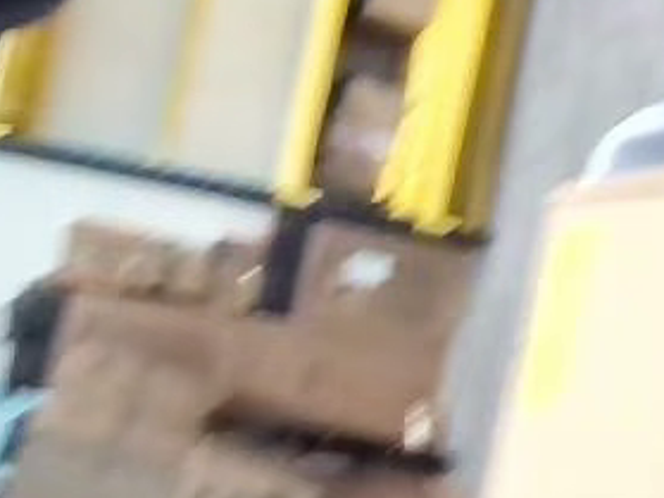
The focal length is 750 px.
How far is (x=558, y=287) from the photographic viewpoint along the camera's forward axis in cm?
45.3

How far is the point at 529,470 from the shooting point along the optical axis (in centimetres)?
45.4

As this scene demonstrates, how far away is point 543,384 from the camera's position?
1.484ft

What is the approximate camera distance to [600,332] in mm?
404

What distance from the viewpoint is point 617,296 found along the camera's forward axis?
0.39 meters

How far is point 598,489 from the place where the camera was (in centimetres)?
38.6

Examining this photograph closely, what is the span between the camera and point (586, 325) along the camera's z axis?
0.42 m
